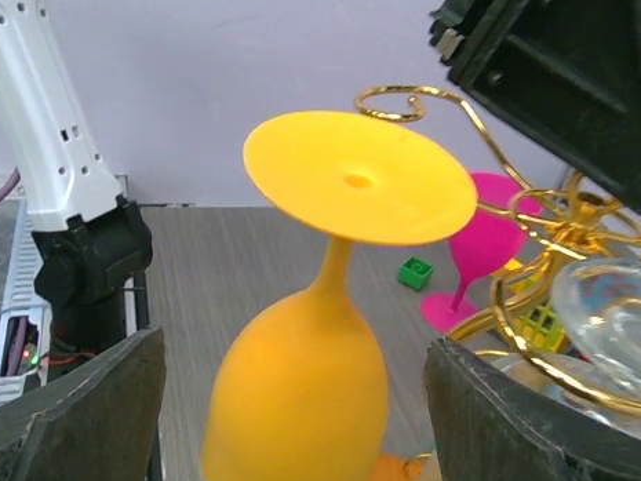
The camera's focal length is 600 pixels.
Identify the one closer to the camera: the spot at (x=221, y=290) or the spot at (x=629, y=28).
The spot at (x=629, y=28), it seems.
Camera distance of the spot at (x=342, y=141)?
That's 8.1 in.
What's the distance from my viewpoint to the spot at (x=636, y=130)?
It's about 8.2 in away.
